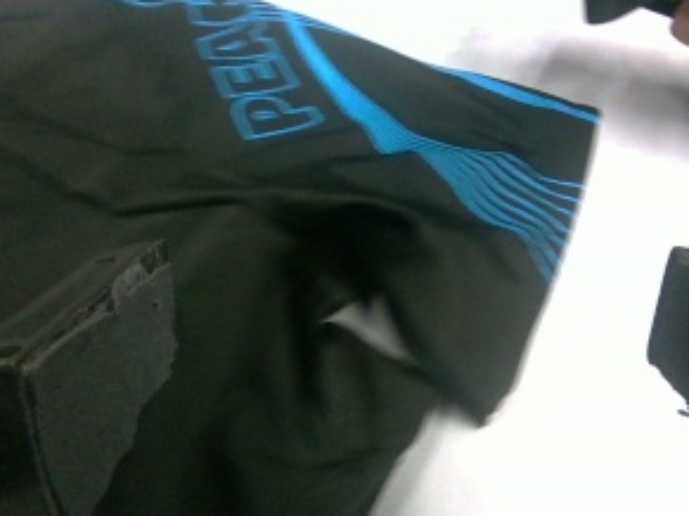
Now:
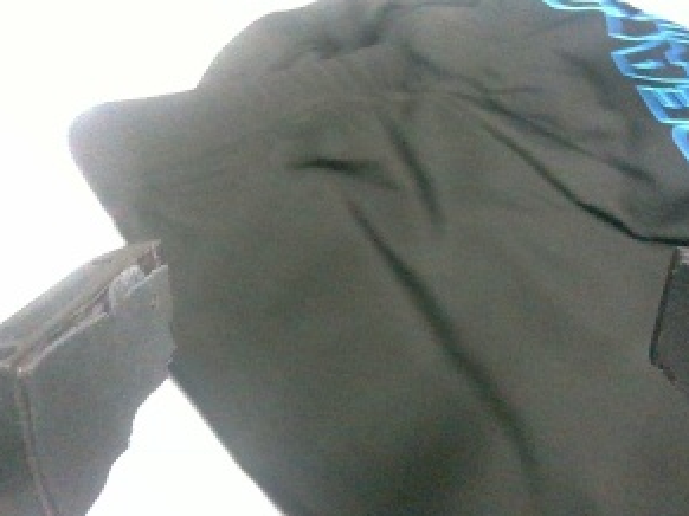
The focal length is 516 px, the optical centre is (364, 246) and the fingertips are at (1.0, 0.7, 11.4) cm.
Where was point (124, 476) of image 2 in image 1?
out of view
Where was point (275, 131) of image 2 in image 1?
out of view
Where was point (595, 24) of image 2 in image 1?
[176, 16]
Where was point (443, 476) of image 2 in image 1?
out of view
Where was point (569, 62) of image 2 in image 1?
[137, 56]
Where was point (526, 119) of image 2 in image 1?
[58, 122]
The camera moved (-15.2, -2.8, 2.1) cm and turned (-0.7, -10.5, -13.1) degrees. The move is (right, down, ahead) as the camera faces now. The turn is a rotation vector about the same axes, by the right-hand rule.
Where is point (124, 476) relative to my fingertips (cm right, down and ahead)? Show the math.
Same point in image 1: out of view, so can't triangulate
Depth by eye: about 12.9 cm
Right of the camera = (x - centre x) * depth / focal length = (124 - 364) * 12.9 / 516 = -6.0 cm
Down from the camera = (y - centre y) * depth / focal length = (476 - 246) * 12.9 / 516 = 5.8 cm
Offset = (right, down, depth) - fingertips = (-6.0, 5.8, 12.9) - (1.0, 0.7, 11.4) = (-7.0, 5.1, 1.5) cm
Between the fingers? no
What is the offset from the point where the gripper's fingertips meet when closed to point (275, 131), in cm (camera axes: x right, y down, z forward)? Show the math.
Same point in image 1: out of view, so can't triangulate
Depth by eye: about 20.8 cm
Right of the camera = (x - centre x) * depth / focal length = (275 - 364) * 20.8 / 516 = -3.6 cm
Down from the camera = (y - centre y) * depth / focal length = (131 - 246) * 20.8 / 516 = -4.6 cm
Offset = (right, down, depth) - fingertips = (-3.6, -4.6, 20.8) - (1.0, 0.7, 11.4) = (-4.6, -5.3, 9.4) cm
Between the fingers? no
